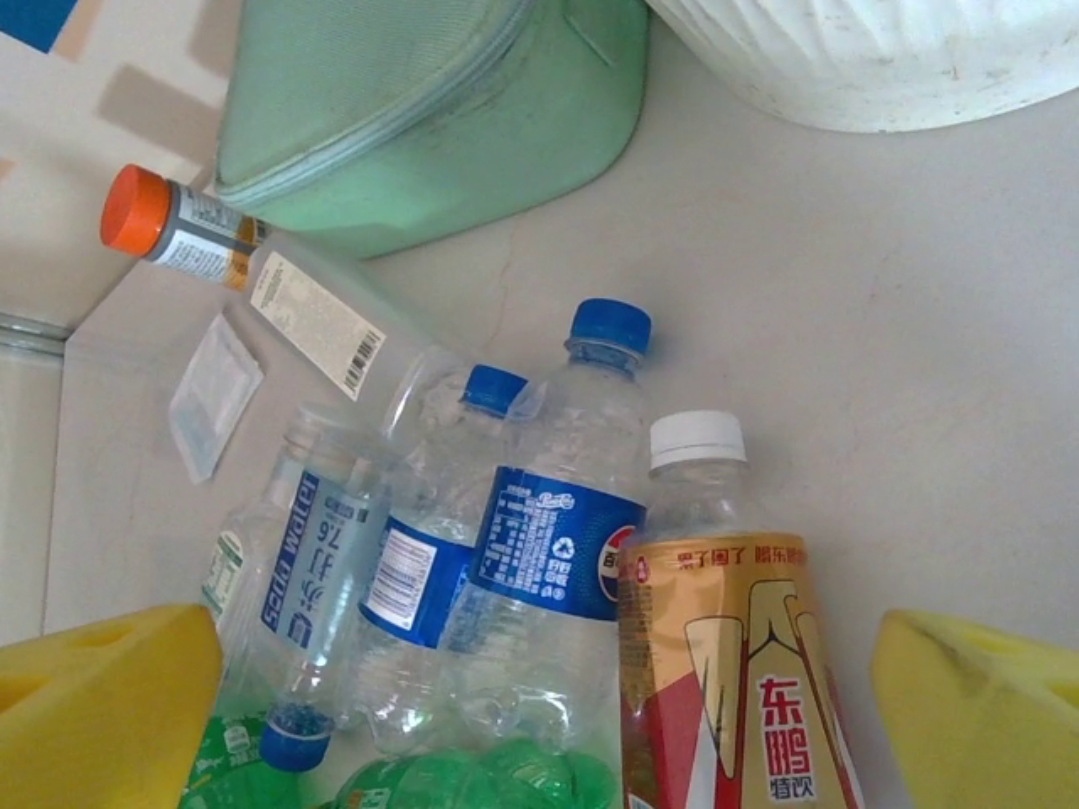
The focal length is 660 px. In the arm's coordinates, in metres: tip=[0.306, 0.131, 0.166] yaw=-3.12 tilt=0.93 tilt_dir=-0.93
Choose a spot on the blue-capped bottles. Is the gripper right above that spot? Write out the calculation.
Blue-capped bottles: at (582, 455)
Where the gripper would land: (796, 609)
Gap right in the image ≈ -0.063 m
Gap up in the image ≈ 0.047 m
Image right, in the arm's axes = (cos(yaw), sin(yaw)) = (cos(-3.12), sin(-3.12)) = (-1.000, -0.022)
Image up, in the arm's axes = (-sin(yaw), cos(yaw)) = (0.022, -1.000)
Move = gap right · image right + gap up · image up = -0.063 · (-1.000, -0.022) + 0.047 · (0.022, -1.000) = (0.064, -0.046) m
Target = tip + move = (0.306, 0.131) + (0.064, -0.046) = (0.370, 0.085) m
Distance to move = √(0.064² + (-0.046)²) = 0.079 m
Lined up (within 0.02 m)? 0.079 ≥ 0.02, so no
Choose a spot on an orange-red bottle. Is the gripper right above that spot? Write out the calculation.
Orange-red bottle: at (734, 658)
Where the gripper would land: (796, 609)
Gap right in the image ≈ -0.013 m
Gap up in the image ≈ -0.013 m
Image right, in the arm's axes = (cos(yaw), sin(yaw)) = (cos(-3.12), sin(-3.12)) = (-1.000, -0.022)
Image up, in the arm's axes = (-sin(yaw), cos(yaw)) = (0.022, -1.000)
Move = gap right · image right + gap up · image up = -0.013 · (-1.000, -0.022) + (-0.013) · (0.022, -1.000) = (0.013, 0.013) m
Target = tip + move = (0.306, 0.131) + (0.013, 0.013) = (0.319, 0.144) m
Distance to move = √(0.013² + 0.013²) = 0.018 m
Lined up (within 0.02 m)? 0.018 < 0.02, so yes
